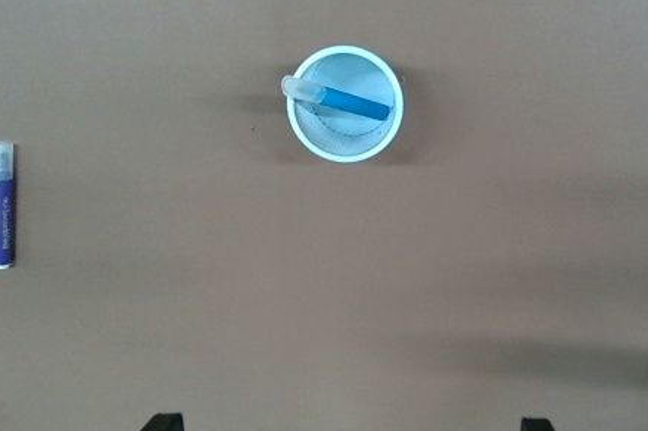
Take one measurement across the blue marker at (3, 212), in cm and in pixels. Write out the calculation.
Actual size ≈ 13.0 cm
Edge pixels: (3, 141), (3, 268)
Apparent size = 268 - 141 = 127 px
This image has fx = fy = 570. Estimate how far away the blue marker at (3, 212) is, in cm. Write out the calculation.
Distance = focal length · actual size / apparent size = 570 · 13.0 / 127 = 58.3 cm
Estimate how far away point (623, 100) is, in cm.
53.6
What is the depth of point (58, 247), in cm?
58.1
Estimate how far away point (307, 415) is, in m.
0.644
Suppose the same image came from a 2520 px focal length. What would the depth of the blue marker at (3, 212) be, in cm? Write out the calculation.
Distance = focal length · actual size / apparent size = 2520 · 13.0 / 127 = 258.0 cm
